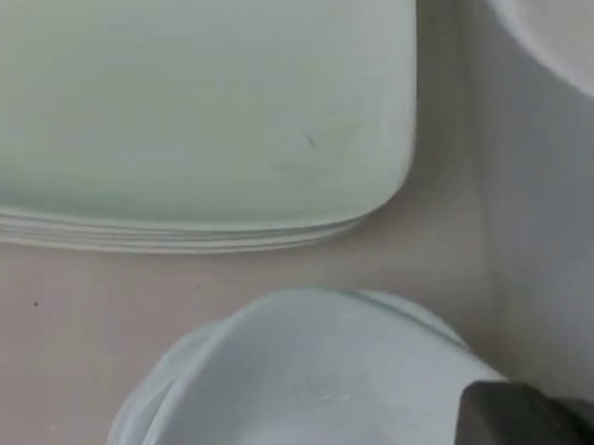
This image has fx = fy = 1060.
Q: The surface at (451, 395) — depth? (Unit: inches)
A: Maybe 13.0 inches.
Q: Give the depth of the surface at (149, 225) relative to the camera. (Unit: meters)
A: It's roughly 0.355 meters from the lens.
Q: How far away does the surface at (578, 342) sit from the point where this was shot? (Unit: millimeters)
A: 398 millimeters.
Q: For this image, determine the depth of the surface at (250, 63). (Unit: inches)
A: Looks like 15.6 inches.
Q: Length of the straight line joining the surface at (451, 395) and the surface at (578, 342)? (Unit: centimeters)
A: Close to 8.5 centimeters.
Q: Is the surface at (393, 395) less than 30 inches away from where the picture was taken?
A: Yes.
